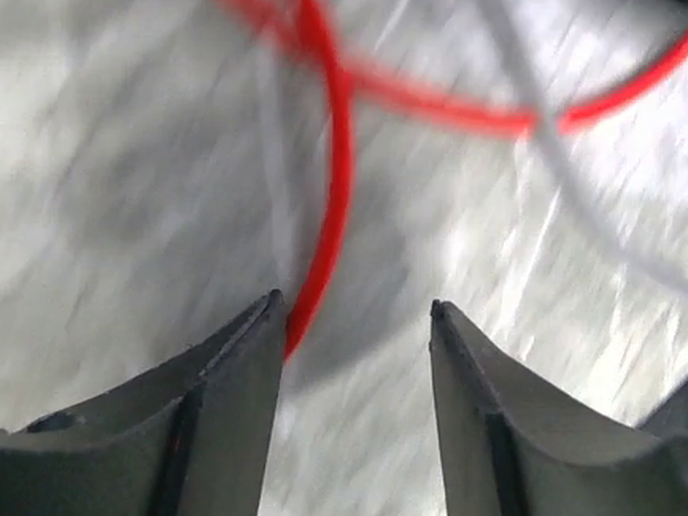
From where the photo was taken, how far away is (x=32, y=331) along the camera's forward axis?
0.426 feet

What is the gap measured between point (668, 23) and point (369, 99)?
4.50 inches

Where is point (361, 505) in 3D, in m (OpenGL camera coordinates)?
(0.005, -0.073, -0.186)

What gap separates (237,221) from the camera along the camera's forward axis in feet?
0.472

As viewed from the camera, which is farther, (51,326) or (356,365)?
(356,365)

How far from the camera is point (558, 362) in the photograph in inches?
8.34

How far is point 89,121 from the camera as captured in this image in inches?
4.88

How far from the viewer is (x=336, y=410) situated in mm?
172

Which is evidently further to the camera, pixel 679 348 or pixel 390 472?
pixel 679 348

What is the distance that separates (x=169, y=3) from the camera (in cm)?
12.4

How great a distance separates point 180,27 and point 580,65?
117 millimetres

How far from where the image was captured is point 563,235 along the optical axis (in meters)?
0.196

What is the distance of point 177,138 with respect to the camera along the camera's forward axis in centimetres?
13.2

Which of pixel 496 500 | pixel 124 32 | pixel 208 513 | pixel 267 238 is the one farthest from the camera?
pixel 267 238

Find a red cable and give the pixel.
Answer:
[340,143]

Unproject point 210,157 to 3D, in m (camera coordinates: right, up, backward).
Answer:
(-0.029, 0.022, -0.137)

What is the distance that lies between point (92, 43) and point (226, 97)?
2.8cm

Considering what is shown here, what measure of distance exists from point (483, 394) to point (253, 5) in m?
0.094
